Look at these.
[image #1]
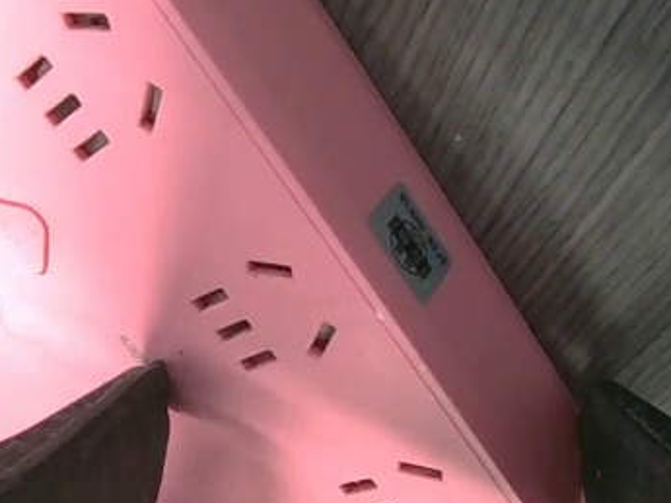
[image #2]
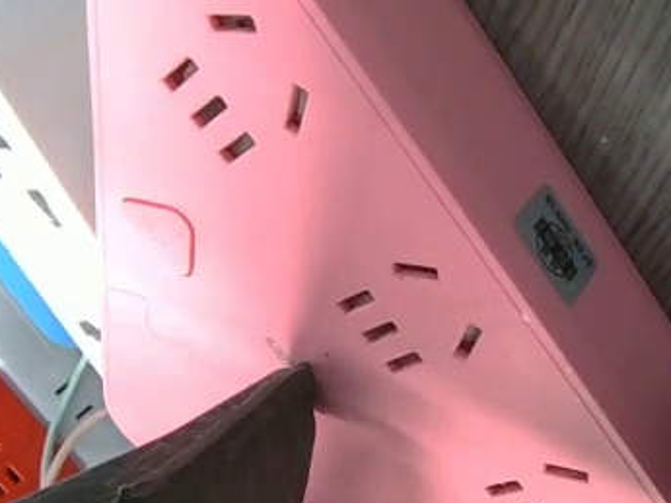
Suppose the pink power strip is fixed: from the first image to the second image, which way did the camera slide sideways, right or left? left
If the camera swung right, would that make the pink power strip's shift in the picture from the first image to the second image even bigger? no
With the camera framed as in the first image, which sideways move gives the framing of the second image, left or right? left
